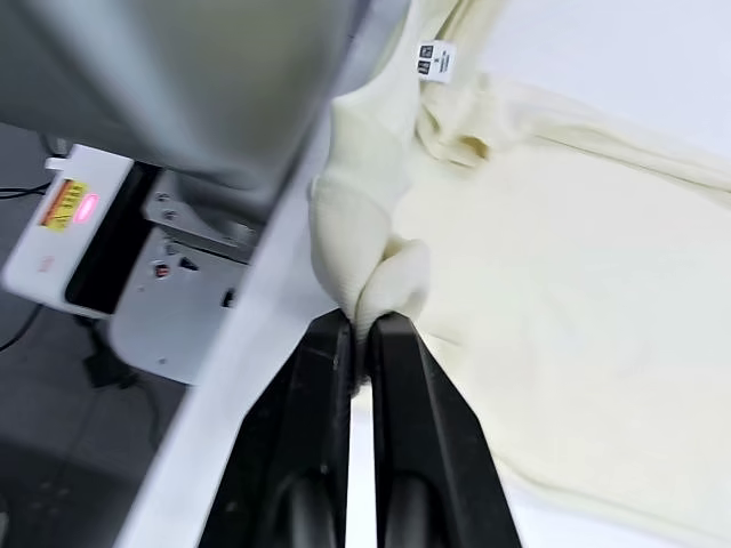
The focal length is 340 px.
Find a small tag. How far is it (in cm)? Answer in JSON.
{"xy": [434, 55], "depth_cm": 22.7}
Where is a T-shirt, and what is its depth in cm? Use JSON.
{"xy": [376, 268], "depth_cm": 9.1}
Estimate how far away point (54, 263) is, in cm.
66.1
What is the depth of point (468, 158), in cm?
23.5
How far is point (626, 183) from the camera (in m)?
0.244
